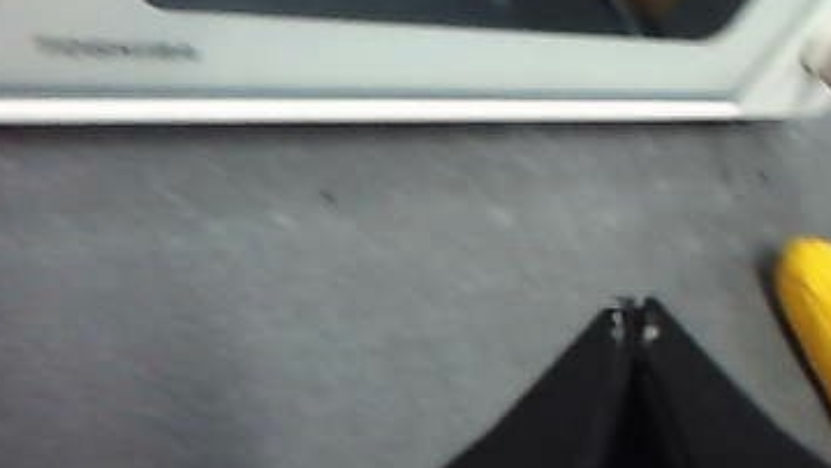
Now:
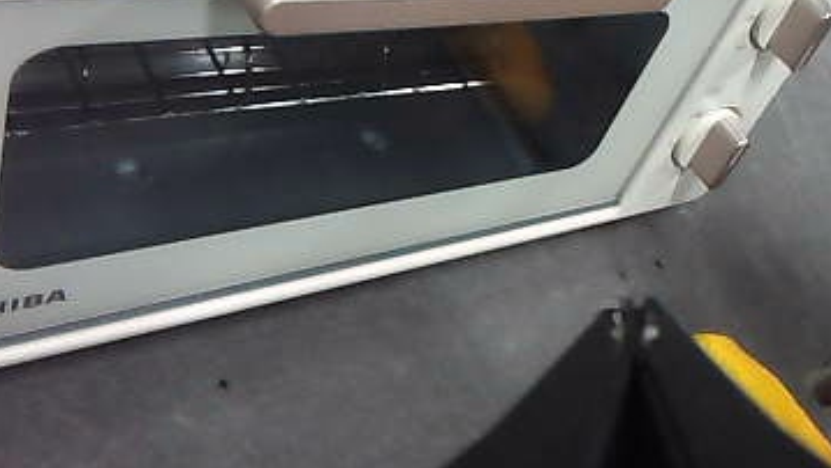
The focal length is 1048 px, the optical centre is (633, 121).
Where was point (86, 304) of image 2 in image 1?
[210, 72]
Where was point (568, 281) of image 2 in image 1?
[672, 173]
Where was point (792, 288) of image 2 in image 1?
out of view
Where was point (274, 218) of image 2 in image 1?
[408, 22]
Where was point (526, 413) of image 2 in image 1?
on the gripper
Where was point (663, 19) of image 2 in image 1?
out of view
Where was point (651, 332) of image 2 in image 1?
on the gripper
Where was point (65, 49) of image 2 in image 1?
out of view
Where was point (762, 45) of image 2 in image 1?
out of view
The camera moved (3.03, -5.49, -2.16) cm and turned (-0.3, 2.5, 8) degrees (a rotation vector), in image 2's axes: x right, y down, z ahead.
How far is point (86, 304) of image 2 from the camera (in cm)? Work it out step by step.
In image 1: (210, 72)
Lens distortion: small
Without the rotation = (210, 72) rotated by (0.3, -2.5, -8) degrees = (153, 129)
Shift in y = 129 - 304 = -175 px
Pixels from centre = 129 - 121 = 8 px
Depth = (focal length * move down - pixels from centre * move ahead) / shift = (1048 * (-5.49) - 8 * (-2.16)) / (-175) = (-5753.52 - (-17.28)) / (-175) = -5736.24 / (-175) = 32.8 cm
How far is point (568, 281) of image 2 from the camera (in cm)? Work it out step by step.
In image 1: (672, 173)
Lens distortion: small
Without the rotation = (672, 173) rotated by (0.3, -2.5, -8) degrees = (633, 165)
Shift in y = 165 - 281 = -116 px
Pixels from centre = 165 - 121 = 44 px
Depth = (focal length * move down - pixels from centre * move ahead) / shift = (1048 * (-5.49) - 44 * (-2.16)) / (-116) = (-5753.52 - (-95.04)) / (-116) = -5658.48 / (-116) = 48.8 cm
